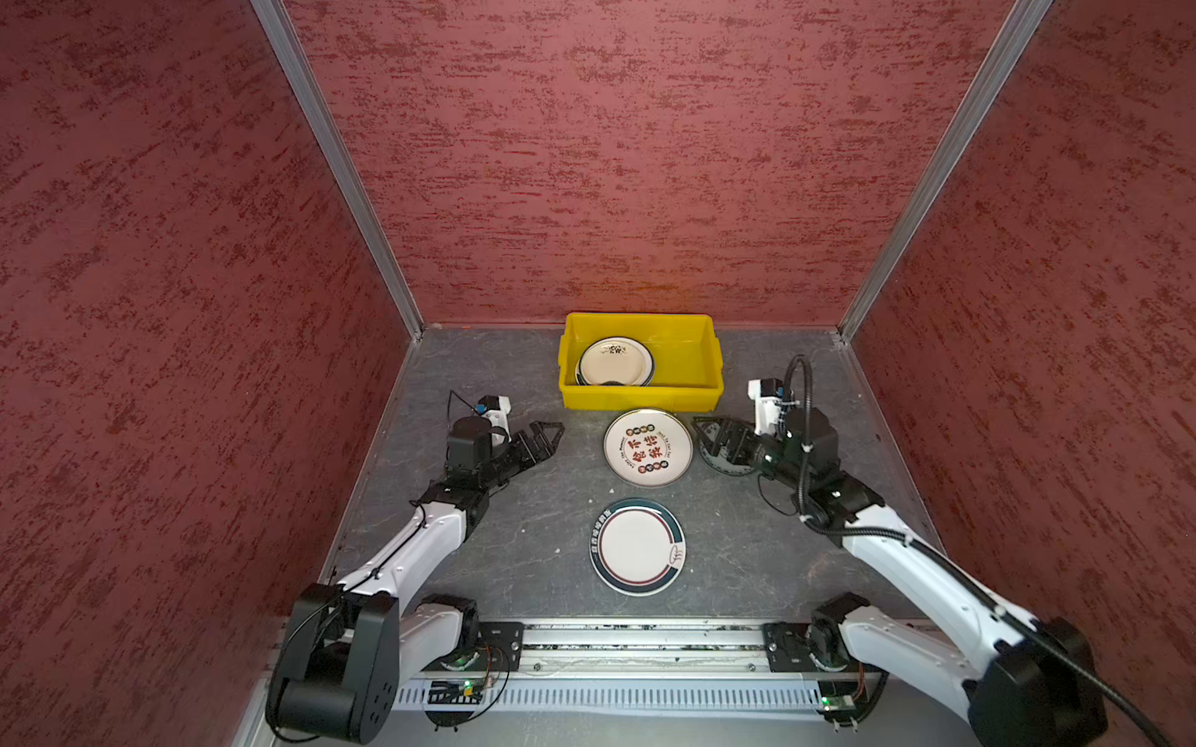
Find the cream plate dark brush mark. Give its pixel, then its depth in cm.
(606, 360), 111.2 cm
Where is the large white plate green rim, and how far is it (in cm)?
(641, 549), 85.6 cm
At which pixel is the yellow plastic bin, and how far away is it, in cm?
(688, 360), 115.0 cm
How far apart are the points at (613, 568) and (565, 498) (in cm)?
17.1
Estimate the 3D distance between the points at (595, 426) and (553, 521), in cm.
24.0
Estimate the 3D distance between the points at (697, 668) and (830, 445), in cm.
44.0
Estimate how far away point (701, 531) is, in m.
0.885
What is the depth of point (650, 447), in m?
1.001
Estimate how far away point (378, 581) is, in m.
0.457
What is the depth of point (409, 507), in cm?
91.5
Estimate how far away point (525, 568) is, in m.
0.841
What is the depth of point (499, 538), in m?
0.880
